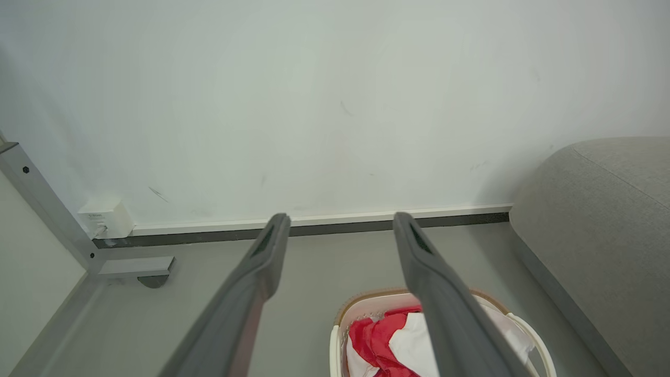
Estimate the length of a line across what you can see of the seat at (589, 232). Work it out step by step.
True span: about 40.8 cm
Edge pixels: (589, 141), (589, 349)
Span in pixels = 349 - 141 = 208 px
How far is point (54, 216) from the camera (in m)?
0.479
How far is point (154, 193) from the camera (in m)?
0.647
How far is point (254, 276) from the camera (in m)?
0.079
